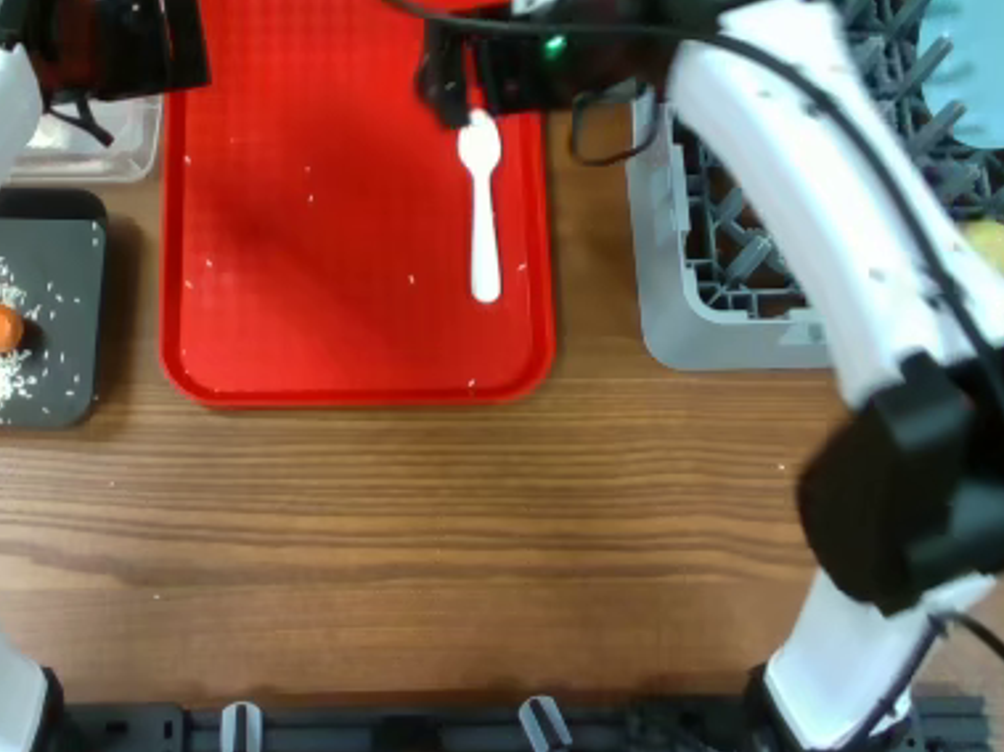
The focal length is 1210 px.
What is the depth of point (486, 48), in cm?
69.7
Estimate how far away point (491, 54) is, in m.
0.697
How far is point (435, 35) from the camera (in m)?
0.707
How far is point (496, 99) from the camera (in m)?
0.698
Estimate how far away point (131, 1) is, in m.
0.715
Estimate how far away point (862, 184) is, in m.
0.481
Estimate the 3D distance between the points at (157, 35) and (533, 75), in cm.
22.3
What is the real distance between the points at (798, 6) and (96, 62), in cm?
36.6
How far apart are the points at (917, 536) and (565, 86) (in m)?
0.327
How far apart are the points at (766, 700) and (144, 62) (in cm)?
52.1
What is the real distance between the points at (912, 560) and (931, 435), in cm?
7.0
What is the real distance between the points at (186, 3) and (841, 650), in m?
0.513
